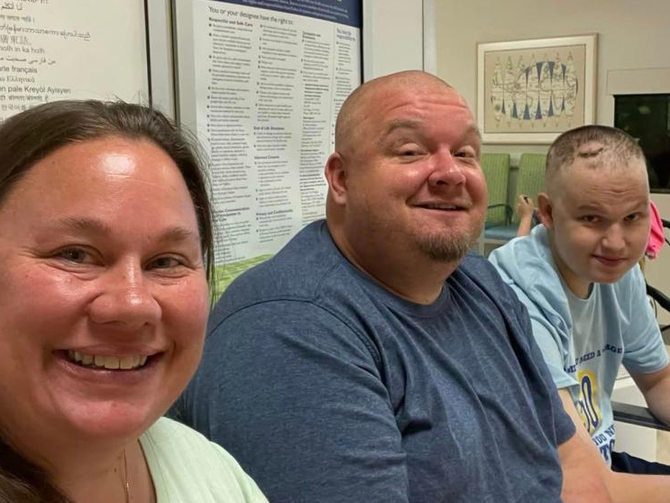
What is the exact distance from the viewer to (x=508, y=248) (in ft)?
5.36

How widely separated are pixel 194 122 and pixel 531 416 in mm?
755

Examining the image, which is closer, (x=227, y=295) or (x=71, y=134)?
(x=71, y=134)

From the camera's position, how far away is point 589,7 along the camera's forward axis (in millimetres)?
5448

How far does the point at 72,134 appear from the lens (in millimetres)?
731

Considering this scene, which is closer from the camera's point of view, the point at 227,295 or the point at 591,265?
the point at 227,295

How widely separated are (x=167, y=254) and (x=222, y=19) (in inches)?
26.2

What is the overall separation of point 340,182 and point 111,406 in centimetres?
58

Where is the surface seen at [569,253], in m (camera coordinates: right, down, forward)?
(0.52, 0.01, 1.53)

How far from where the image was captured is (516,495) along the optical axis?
1103 mm

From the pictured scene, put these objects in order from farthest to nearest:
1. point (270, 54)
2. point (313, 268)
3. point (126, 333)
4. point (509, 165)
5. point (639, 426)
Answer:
point (509, 165) → point (639, 426) → point (270, 54) → point (313, 268) → point (126, 333)

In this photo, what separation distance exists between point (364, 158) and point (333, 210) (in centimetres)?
11

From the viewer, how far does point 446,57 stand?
6.19 meters

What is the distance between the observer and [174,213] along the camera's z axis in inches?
29.8

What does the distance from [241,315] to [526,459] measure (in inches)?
20.1

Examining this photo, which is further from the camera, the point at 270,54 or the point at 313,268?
the point at 270,54

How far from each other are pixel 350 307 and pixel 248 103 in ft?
1.67

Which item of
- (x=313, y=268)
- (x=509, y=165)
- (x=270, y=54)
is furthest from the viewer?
(x=509, y=165)

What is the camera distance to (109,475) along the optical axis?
0.81 m

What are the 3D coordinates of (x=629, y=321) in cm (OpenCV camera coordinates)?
(73, 17, 171)

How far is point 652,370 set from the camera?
1.75 m

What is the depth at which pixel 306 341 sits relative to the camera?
0.97 m

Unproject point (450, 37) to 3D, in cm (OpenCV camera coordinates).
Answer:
(103, -191, 618)
